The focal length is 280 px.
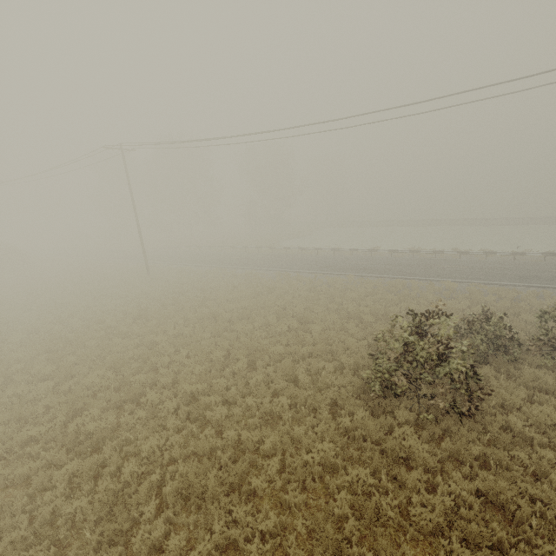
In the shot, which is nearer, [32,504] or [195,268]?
[32,504]

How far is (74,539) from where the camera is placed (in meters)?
6.14

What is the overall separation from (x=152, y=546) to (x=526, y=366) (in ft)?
41.5

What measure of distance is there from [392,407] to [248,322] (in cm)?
877

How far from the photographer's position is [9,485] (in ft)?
24.3

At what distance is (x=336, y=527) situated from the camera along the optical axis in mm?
5520

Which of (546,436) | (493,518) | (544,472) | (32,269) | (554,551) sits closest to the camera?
(554,551)

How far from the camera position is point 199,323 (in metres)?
15.6

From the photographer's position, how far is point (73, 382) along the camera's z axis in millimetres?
11344

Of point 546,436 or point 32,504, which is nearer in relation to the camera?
point 32,504

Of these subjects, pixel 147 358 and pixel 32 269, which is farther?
pixel 32 269

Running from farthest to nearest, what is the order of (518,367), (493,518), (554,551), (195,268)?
(195,268) > (518,367) > (493,518) > (554,551)

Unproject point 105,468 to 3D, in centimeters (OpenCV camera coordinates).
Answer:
(-481, 532, 776)

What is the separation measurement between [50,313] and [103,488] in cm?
1627

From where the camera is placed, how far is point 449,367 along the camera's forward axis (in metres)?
7.72

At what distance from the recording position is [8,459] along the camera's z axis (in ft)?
26.9

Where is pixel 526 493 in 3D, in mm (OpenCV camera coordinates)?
(5599, 4857, 6254)

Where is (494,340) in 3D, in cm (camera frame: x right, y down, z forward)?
(833, 239, 1069)

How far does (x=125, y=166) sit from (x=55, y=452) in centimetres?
2396

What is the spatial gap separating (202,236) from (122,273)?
28.9 meters
